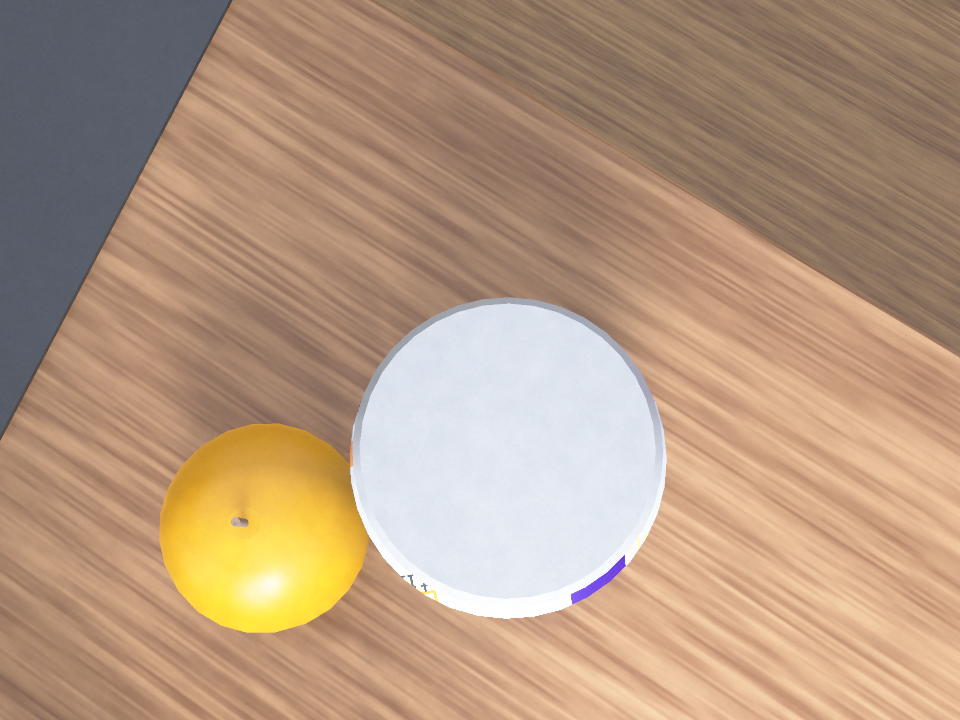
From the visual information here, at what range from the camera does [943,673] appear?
35.6 centimetres

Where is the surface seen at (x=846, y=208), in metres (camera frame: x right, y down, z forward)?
(0.365, -0.151, 1.131)

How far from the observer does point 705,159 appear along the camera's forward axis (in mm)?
1145

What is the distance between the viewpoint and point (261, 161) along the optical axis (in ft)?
1.291

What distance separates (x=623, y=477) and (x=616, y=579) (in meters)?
0.113

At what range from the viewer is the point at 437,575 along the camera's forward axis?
0.258 metres

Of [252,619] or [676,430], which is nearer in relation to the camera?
[252,619]

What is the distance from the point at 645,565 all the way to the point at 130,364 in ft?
0.601

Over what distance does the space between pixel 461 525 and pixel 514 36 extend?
98.8cm

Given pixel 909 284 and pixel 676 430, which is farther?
pixel 909 284

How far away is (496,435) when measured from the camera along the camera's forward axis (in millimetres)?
263

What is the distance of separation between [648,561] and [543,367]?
12.4cm

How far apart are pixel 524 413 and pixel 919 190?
3.231ft

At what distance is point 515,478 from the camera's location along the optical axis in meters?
0.261

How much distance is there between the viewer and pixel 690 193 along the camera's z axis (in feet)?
1.272

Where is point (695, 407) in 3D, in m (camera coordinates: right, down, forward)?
(0.071, 0.016, 0.374)

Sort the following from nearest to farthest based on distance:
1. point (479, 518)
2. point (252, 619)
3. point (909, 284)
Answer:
point (479, 518) → point (252, 619) → point (909, 284)

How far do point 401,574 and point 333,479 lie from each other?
5.8 cm

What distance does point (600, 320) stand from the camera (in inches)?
14.95

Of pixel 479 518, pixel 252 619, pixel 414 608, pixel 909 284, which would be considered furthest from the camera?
pixel 909 284

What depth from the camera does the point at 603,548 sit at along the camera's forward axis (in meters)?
0.258

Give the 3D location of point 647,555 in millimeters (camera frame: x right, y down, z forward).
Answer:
(54, 63, 366)
